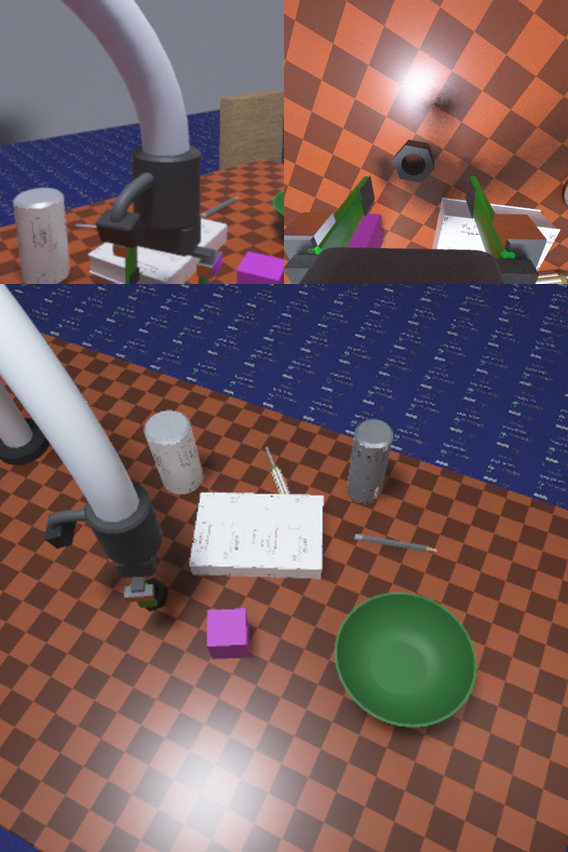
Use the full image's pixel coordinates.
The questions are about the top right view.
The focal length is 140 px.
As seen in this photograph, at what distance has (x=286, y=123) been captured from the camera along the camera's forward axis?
153 mm

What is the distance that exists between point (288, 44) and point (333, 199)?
0.18 m

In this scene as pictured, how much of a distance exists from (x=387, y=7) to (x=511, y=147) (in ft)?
0.59

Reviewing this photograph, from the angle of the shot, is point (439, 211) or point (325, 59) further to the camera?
point (439, 211)

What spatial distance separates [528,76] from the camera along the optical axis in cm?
13.3

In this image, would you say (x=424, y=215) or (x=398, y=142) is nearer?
(x=398, y=142)

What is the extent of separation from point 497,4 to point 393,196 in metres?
0.22

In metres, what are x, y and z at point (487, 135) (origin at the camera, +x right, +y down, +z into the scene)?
(0.067, -0.007, 0.151)

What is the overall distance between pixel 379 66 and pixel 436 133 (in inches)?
3.45

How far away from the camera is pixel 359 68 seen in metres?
0.14

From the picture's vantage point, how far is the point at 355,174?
17.1 centimetres

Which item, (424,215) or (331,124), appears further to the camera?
(424,215)

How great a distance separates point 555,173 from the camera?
163mm

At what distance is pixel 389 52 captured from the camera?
0.13m

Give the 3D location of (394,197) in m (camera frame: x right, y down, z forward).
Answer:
(-0.041, 0.071, 0.179)

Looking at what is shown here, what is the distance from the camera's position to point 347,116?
0.15m

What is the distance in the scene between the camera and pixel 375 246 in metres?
0.17

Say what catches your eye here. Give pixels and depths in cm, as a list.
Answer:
- nut (410, 170): 15.5 cm
- screwdriver (551, 278): 20.3 cm
